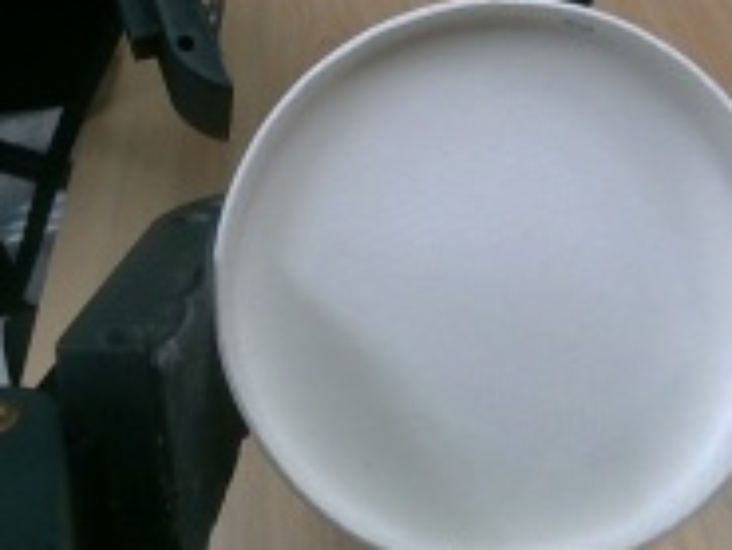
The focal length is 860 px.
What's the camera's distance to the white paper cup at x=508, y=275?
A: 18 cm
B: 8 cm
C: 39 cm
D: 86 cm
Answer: B
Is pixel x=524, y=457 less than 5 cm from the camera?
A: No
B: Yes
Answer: A
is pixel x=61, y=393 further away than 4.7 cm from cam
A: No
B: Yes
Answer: B
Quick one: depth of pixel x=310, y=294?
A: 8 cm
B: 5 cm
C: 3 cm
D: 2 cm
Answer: A
